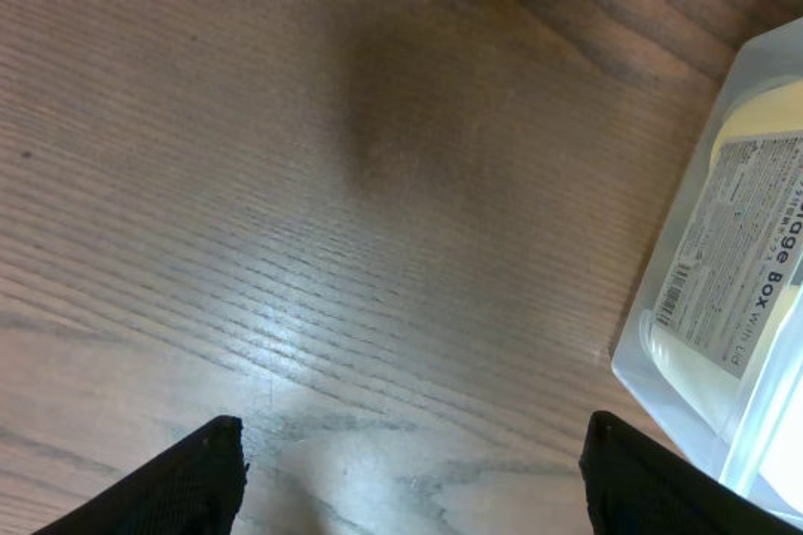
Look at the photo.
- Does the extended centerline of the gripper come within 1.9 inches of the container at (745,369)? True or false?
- False.
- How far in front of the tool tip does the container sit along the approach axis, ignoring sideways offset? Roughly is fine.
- About 2 inches.
